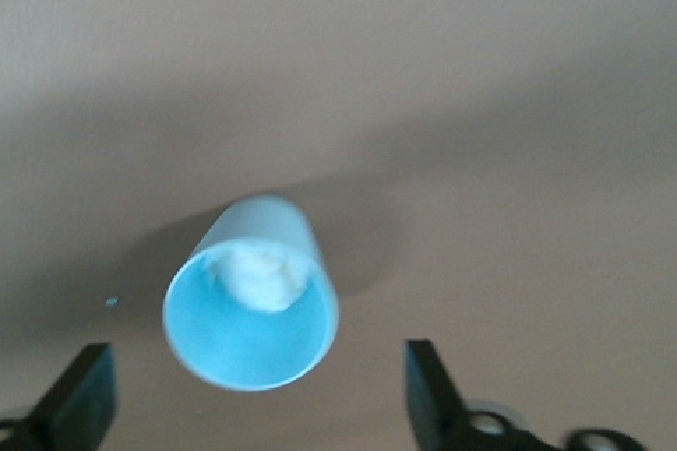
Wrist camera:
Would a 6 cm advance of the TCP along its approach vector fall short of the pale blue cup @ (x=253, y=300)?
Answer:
yes
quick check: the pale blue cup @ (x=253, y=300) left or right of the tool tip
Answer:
left
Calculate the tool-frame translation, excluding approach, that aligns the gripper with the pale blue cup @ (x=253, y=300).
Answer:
1.2 cm left, 3.4 cm down
